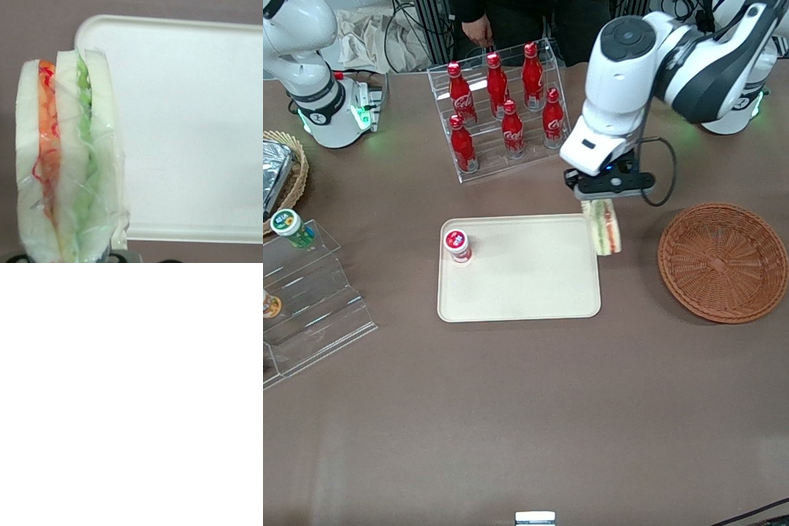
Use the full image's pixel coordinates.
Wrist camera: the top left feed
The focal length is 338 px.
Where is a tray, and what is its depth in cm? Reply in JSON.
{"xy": [230, 133], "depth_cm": 41.4}
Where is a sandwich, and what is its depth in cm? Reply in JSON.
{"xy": [68, 185], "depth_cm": 12.0}
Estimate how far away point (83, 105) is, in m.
0.136
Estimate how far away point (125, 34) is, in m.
0.399
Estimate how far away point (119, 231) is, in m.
0.131
